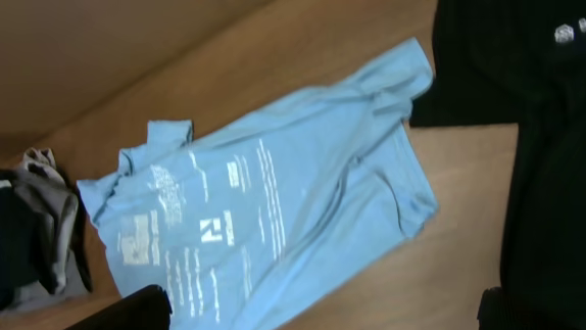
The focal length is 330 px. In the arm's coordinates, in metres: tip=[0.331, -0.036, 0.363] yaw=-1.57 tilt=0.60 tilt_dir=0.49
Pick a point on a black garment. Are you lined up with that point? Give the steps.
Black garment: at (568, 88)
Going straight down, the gripper lands at: (410, 233)
Gap right in the image ≈ 0.185 m
Gap up in the image ≈ 0.174 m
Image right, in the arm's axes = (cos(yaw), sin(yaw)) = (cos(-1.57), sin(-1.57)) = (0.001, -1.000)
Image up, in the arm's axes = (-sin(yaw), cos(yaw)) = (1.000, 0.001)
Move = gap right × image right + gap up × image up = 0.185 × (0.001, -1.000) + 0.174 × (1.000, 0.001) = (0.174, -0.185) m
New position = tip + move = (0.331, -0.036) + (0.174, -0.185) = (0.505, -0.221) m
Length of the move = √(0.174² + (-0.185)²) = 0.254 m
Lined up (within 0.02 m)? 0.254 ≥ 0.02, so no
